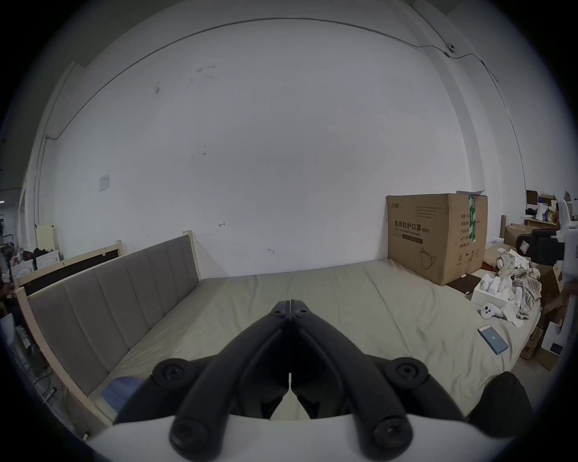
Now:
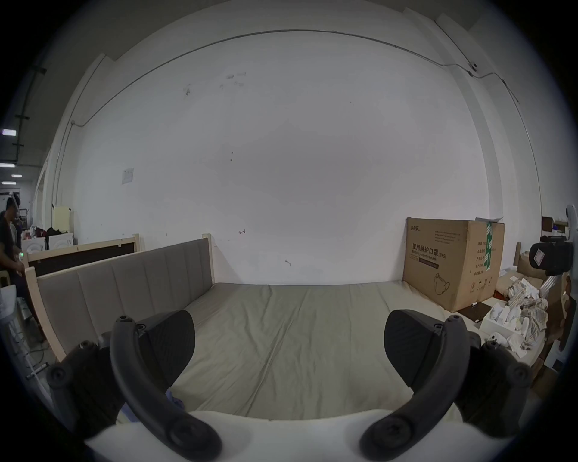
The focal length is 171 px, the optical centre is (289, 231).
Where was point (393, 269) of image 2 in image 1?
[378, 247]
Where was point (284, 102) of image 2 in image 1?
[255, 90]
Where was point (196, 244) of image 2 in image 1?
[177, 243]
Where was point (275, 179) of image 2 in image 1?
[250, 168]
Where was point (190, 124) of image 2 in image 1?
[161, 122]
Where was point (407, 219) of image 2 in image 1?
[387, 197]
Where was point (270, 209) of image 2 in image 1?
[248, 198]
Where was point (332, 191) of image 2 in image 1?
[309, 175]
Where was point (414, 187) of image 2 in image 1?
[392, 165]
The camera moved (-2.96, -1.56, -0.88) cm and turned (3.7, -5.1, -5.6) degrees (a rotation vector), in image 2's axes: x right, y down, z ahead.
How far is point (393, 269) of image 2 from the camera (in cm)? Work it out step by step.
Match in image 1: (378, 247)
Lens distortion: too large to triangulate
Depth ≈ 116.8 cm
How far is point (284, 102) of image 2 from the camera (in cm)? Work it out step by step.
Match in image 1: (255, 90)
Lens distortion: too large to triangulate
Depth ≈ 111.4 cm
